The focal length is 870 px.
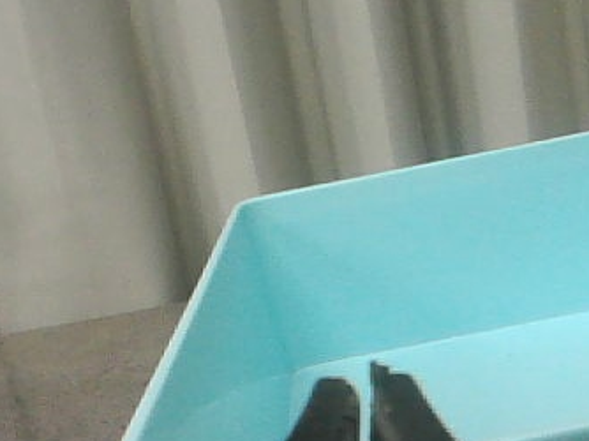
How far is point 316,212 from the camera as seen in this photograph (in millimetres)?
456

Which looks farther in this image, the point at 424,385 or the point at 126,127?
the point at 126,127

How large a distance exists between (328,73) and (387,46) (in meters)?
0.05

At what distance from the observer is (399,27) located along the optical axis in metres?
0.61

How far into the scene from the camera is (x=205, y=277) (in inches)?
13.85

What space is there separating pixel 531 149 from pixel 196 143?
28.9 cm

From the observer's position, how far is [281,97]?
2.133 ft

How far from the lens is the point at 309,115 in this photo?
660 millimetres

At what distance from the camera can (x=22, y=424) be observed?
0.52 m

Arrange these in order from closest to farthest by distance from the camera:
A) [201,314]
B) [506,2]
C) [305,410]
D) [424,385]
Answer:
[305,410] < [201,314] < [424,385] < [506,2]

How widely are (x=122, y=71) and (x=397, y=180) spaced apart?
279 mm

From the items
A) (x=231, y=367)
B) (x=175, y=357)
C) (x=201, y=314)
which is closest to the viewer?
(x=175, y=357)

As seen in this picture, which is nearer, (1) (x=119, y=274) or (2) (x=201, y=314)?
(2) (x=201, y=314)

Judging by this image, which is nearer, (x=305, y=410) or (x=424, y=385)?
(x=305, y=410)

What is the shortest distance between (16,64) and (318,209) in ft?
0.94

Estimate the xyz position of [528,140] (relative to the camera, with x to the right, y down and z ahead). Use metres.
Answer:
(0.166, -0.057, 0.610)

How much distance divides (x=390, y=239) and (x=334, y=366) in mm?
77

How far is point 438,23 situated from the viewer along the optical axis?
2.065 ft

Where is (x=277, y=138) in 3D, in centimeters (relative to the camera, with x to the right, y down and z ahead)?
(-1.2, -6.1, 65.1)

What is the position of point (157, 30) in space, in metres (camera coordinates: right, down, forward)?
(-0.098, -0.137, 0.643)

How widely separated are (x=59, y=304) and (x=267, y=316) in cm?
27.8

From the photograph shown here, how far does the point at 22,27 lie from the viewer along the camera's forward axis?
0.62m

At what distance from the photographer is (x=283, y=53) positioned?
2.130ft
